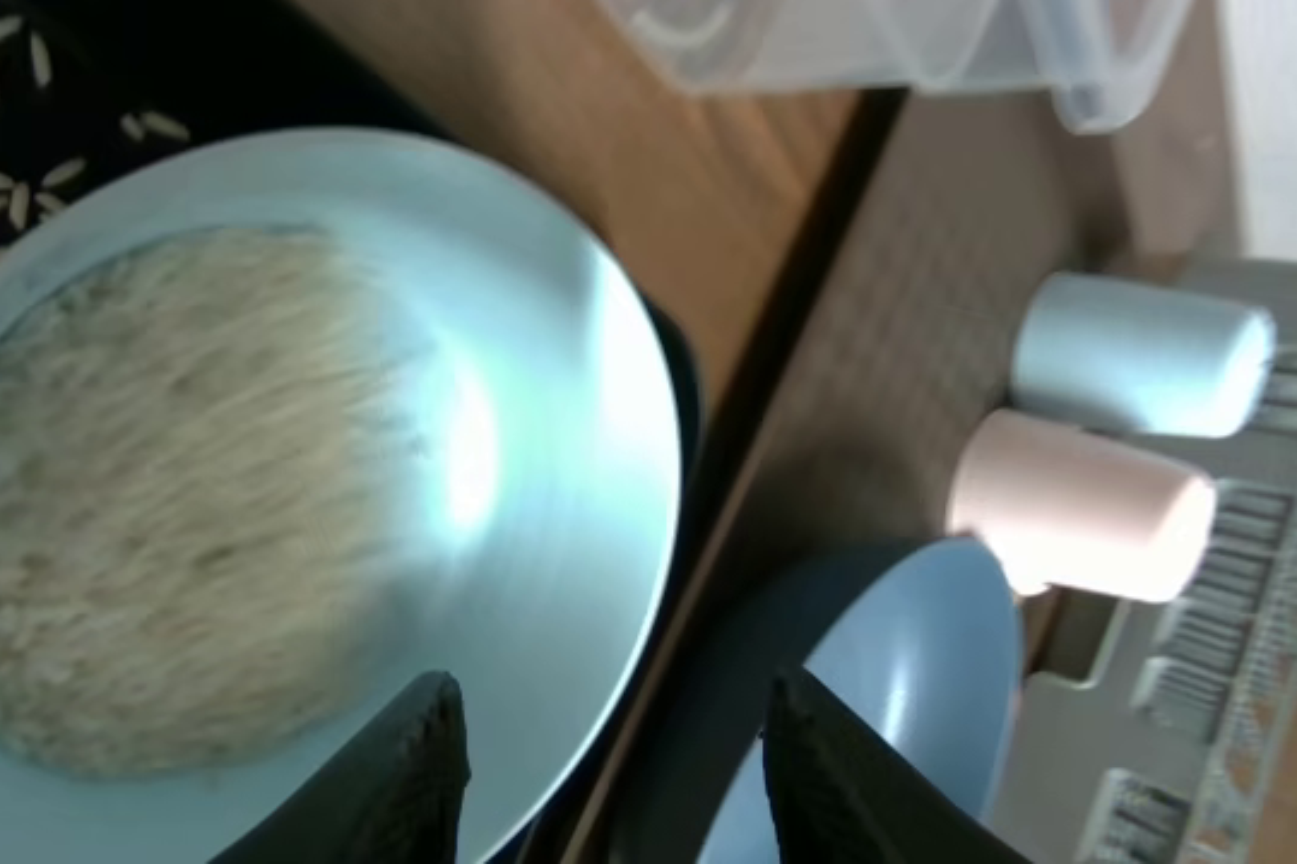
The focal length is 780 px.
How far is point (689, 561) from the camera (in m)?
0.22
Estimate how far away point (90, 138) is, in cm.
11.5
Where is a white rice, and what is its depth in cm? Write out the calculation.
Pixel: (119, 432)
Edge pixels: (153, 771), (194, 233)
Size in the image = sqrt((194 - 153)^2 + (771 - 233)^2) = 540 px
True size ≈ 9.3 cm
Distance from the camera = focal length * true size / size in the image = 780 * 9.3 / 540 = 13.4 cm
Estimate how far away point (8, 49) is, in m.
0.11
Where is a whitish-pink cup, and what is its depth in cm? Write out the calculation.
Pixel: (1086, 511)
Edge pixels: (1058, 583), (1103, 439)
Size in the image = sqrt((1103 - 1058)^2 + (583 - 439)^2) = 151 px
True size ≈ 6.5 cm
Distance from the camera = focal length * true size / size in the image = 780 * 6.5 / 151 = 33.6 cm
